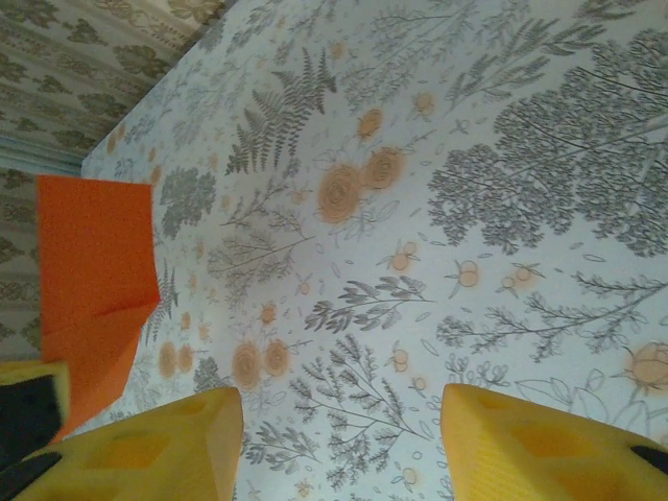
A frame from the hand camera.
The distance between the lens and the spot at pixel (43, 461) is 6 cm.
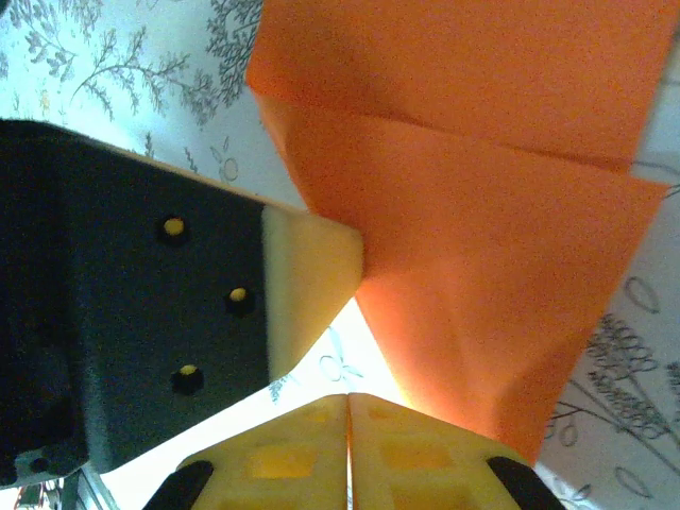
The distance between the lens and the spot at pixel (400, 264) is 10 cm.
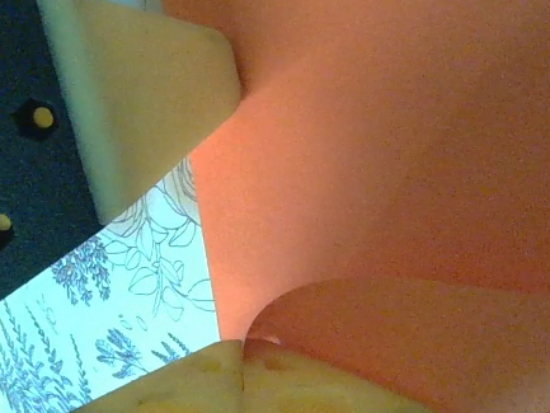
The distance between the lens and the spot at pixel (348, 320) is 10 cm.
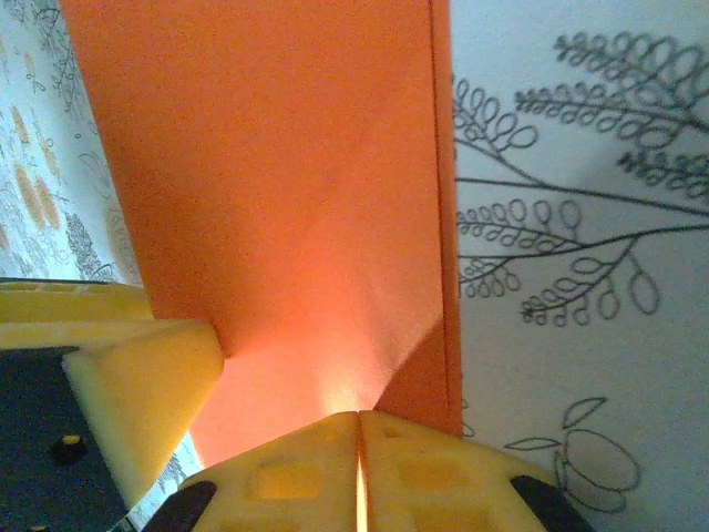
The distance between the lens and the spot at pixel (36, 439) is 8 cm.
